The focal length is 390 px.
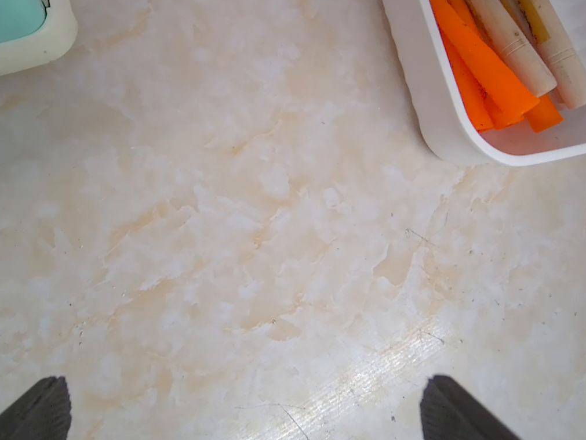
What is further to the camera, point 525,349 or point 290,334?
point 525,349

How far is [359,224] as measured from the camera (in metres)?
0.354

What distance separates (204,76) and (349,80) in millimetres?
136

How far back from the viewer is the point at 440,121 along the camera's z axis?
0.336 metres

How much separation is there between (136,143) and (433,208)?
270 millimetres

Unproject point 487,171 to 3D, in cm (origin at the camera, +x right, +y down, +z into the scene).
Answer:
(18.4, -4.6, 40.2)

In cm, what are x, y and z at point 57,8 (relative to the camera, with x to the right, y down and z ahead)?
(-17.2, -14.4, 25.2)

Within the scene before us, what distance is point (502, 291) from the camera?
394 mm

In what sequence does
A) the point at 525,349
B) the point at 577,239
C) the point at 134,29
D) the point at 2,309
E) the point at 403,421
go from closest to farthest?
the point at 2,309 < the point at 134,29 < the point at 403,421 < the point at 525,349 < the point at 577,239

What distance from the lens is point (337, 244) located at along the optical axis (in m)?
0.345

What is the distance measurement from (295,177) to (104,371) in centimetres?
20.5

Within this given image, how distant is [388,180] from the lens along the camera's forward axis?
0.367 m

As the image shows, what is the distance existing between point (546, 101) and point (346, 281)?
25.2cm

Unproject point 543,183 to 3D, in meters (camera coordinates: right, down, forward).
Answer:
(0.244, -0.037, 0.422)

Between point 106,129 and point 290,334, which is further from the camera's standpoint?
point 290,334

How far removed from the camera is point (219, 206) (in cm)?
31.5

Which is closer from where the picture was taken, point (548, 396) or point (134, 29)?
point (134, 29)

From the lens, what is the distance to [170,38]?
0.313m

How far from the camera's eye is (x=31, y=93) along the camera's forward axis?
0.274m

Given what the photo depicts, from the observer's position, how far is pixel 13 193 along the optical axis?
0.265 m

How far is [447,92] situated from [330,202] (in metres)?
0.121

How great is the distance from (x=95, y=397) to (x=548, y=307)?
40.1 centimetres

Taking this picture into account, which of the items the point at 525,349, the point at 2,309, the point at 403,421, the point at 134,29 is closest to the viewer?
the point at 2,309
